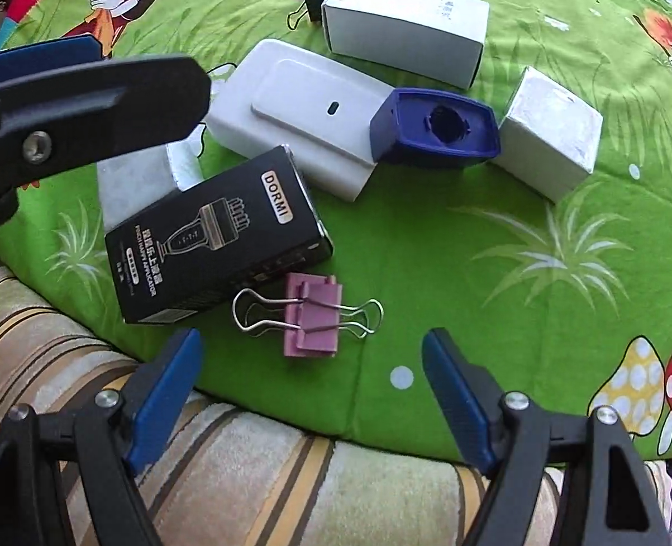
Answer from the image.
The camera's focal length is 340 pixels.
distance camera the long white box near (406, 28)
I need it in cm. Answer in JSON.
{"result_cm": 13.3}
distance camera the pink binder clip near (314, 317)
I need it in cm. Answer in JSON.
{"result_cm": 12.5}
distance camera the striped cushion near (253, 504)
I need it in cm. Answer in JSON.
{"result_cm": 9.4}
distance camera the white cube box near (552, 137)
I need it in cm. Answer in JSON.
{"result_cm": 11.2}
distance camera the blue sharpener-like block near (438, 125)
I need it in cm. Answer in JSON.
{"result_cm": 12.1}
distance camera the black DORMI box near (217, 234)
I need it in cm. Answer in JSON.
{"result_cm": 11.1}
